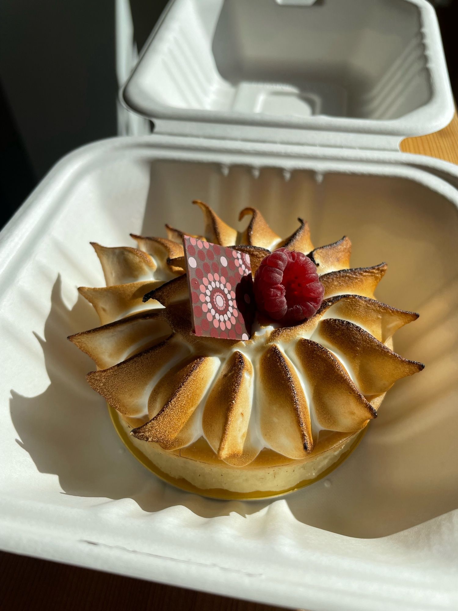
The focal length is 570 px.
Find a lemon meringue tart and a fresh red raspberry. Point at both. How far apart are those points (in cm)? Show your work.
Lemon meringue tart: pixel (234, 370), depth ≈ 15.4 cm
Fresh red raspberry: pixel (287, 286), depth ≈ 16.0 cm
Difference across the image ≈ 2.7 cm
Depth difference = 16.0 − 15.4 = 0.6 cm
Total distance = √(difference across the image² + depth difference²) = √(2.7² + 0.6²) = 2.8 cm
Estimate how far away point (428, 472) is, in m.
0.162
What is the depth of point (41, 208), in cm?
18.9
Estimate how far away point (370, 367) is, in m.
0.164
